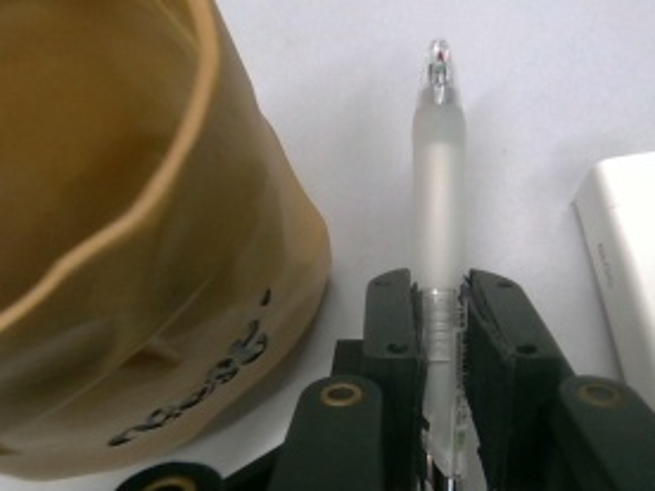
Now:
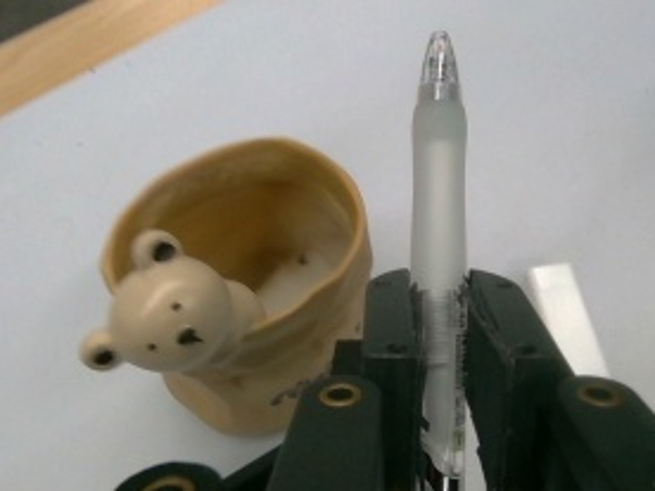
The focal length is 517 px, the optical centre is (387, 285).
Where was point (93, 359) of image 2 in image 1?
out of view
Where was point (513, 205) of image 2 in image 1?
[566, 45]
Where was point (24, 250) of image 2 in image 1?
out of view
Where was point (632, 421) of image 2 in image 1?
on the gripper
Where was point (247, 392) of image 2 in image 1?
[31, 452]
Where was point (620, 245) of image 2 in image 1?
out of view
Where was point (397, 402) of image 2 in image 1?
on the gripper
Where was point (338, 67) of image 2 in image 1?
out of view
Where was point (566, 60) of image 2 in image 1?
out of view
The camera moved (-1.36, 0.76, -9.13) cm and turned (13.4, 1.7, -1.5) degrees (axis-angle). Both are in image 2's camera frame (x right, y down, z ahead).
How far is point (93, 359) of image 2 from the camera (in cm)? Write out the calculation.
In image 1: out of view, so can't triangulate
Estimated depth ≈ 11.6 cm
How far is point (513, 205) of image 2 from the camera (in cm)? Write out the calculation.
In image 1: (566, 45)
Lens distortion: small
Corrected for the turn = (566, 45) rotated by (-13.4, -1.7, 1.5) degrees = (541, 185)
Disparity in x = 541 - 513 = 28 px
Pixels from centre = 541 - 387 = 154 px
Depth = (focal length × move right - pixels from centre × move ahead) / disparity = (517 × (-1.36) - 154 × (-9.13)) / 28 = (-703.12 - (-1406.02)) / 28 = 702.9 / 28 = 25.1 cm
